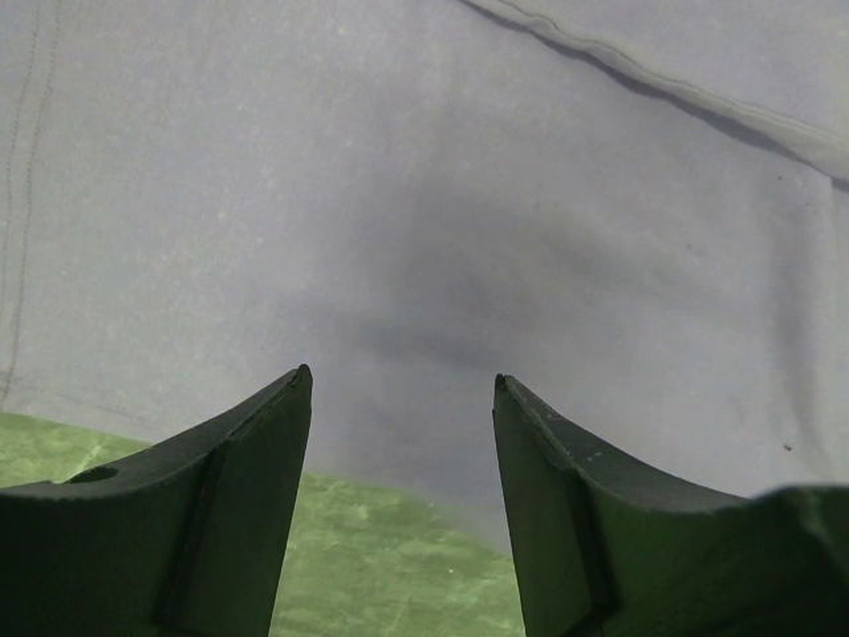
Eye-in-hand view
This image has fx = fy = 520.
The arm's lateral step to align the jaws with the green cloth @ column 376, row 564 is 2 cm left.
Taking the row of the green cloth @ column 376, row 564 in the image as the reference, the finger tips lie above it.
